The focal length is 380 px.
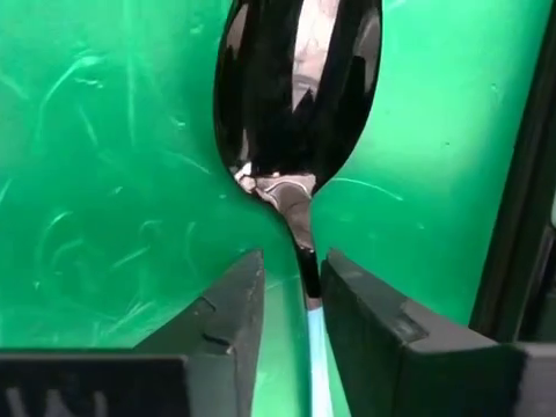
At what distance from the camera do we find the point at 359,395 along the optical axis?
7.8 centimetres

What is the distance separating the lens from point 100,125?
0.281ft

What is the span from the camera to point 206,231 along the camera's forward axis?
0.102m

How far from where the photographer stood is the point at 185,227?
0.326 feet

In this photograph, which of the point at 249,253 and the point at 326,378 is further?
the point at 326,378

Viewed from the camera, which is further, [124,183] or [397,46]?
[397,46]

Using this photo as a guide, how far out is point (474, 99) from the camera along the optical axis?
12.7 centimetres

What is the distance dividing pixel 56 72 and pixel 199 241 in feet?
0.172

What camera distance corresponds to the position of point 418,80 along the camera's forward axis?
0.383ft

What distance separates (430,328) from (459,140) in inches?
3.33

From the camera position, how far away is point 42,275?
0.089 meters

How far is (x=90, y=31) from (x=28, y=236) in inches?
1.93

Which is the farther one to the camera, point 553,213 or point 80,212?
point 553,213

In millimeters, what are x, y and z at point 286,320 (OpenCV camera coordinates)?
(3, 34, 117)

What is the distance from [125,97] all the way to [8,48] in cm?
2.5

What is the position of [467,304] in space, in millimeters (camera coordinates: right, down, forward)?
(74, 37, 150)

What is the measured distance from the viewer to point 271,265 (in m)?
0.110

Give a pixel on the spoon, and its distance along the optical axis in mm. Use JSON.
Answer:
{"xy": [297, 93], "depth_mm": 98}
